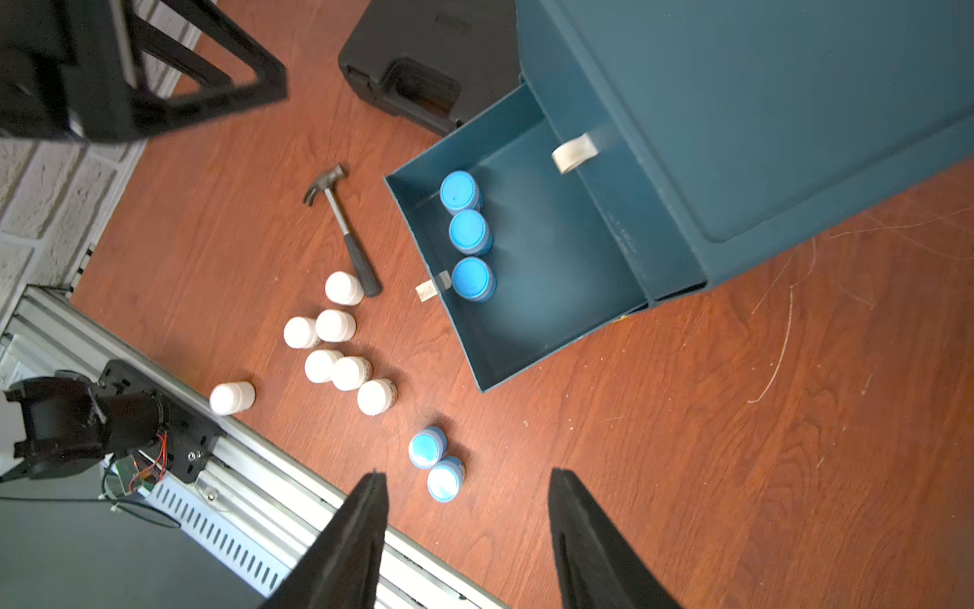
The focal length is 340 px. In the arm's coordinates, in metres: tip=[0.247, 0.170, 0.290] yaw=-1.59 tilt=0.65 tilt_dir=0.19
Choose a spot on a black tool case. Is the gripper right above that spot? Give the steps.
Black tool case: pixel (427, 58)
Spot straight below the gripper: (517, 398)
Gap right in the picture ≈ -0.086 m
Gap up in the picture ≈ 0.334 m
Picture right, in the arm's axes = (cos(yaw), sin(yaw)) = (cos(-1.59), sin(-1.59)) = (-0.019, -1.000)
Picture up, in the arm's axes = (-sin(yaw), cos(yaw)) = (1.000, -0.019)
Move = gap right × picture right + gap up × picture up = -0.086 × (-0.019, -1.000) + 0.334 × (1.000, -0.019) = (0.336, 0.080) m
Target = tip + move = (0.247, 0.170) + (0.336, 0.080) = (0.583, 0.250) m
Length of the move = √(0.336² + 0.080²) = 0.345 m
Lined up (within 0.02 m)? 0.345 ≥ 0.02, so no
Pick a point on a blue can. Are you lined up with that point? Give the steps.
Blue can: pixel (458, 189)
Spot straight below the gripper: (517, 398)
Gap right in the picture ≈ -0.043 m
Gap up in the picture ≈ 0.172 m
Picture right, in the arm's axes = (cos(yaw), sin(yaw)) = (cos(-1.59), sin(-1.59)) = (-0.019, -1.000)
Picture up, in the arm's axes = (-sin(yaw), cos(yaw)) = (1.000, -0.019)
Move = gap right × picture right + gap up × picture up = -0.043 × (-0.019, -1.000) + 0.172 × (1.000, -0.019) = (0.173, 0.040) m
Target = tip + move = (0.247, 0.170) + (0.173, 0.040) = (0.420, 0.210) m
Length of the move = √(0.173² + 0.040²) = 0.178 m
Lined up (within 0.02 m)? 0.178 ≥ 0.02, so no
